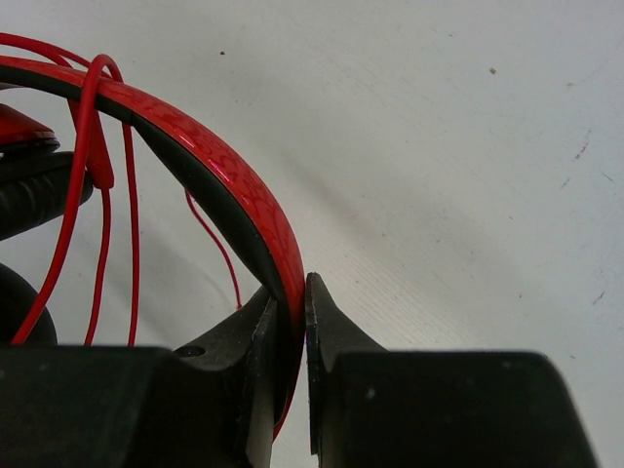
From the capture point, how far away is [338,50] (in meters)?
0.38

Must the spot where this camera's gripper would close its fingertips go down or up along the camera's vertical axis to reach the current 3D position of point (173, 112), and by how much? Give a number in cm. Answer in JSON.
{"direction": "up", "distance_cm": 5.3}

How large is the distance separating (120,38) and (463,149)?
36.7cm

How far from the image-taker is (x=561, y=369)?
0.31 meters

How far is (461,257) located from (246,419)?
0.30 metres

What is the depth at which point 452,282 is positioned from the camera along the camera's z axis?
32.8cm

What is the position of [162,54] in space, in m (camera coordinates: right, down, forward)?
(-0.154, -0.191, 0.390)

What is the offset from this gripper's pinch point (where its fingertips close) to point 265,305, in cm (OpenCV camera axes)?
(-0.7, 0.2, -4.0)

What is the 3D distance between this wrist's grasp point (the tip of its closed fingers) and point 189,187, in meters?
0.06

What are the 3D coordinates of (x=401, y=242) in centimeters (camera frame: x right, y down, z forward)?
(7.8, 0.2, 33.7)

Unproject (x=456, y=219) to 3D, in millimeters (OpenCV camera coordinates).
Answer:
(129, -18, 339)

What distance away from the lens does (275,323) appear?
11.3 cm

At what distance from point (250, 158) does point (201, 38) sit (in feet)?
0.48

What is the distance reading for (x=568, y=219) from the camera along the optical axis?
1.099 feet

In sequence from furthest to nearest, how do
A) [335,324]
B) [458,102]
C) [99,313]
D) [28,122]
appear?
[458,102] → [99,313] → [28,122] → [335,324]

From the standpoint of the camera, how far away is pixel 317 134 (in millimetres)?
363

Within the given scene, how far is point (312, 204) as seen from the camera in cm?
34.8

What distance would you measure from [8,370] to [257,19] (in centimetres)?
43.4

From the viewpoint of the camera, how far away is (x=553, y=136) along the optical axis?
35.2 cm

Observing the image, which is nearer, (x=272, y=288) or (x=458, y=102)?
(x=272, y=288)

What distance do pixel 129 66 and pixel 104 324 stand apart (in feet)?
0.84

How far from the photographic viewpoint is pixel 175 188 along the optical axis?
0.36 metres

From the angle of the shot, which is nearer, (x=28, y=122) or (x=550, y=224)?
(x=28, y=122)

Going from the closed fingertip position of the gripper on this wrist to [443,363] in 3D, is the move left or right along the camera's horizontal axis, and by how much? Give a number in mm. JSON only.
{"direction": "right", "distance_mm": 18}

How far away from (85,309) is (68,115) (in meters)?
0.20

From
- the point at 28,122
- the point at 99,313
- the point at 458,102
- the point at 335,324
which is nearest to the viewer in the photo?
the point at 335,324

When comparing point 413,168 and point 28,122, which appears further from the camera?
point 413,168
